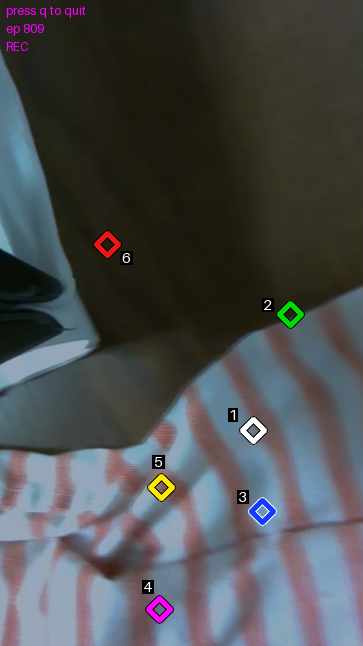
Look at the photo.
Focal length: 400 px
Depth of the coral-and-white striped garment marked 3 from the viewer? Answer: 15.6cm
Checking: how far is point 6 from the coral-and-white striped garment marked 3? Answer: 13.0cm
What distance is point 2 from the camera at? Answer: 17.3cm
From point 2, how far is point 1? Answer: 5.2cm
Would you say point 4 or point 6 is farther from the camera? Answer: Point 6
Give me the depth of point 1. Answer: 15.4cm
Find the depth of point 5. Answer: 15.6cm
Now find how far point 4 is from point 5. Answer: 4.1cm
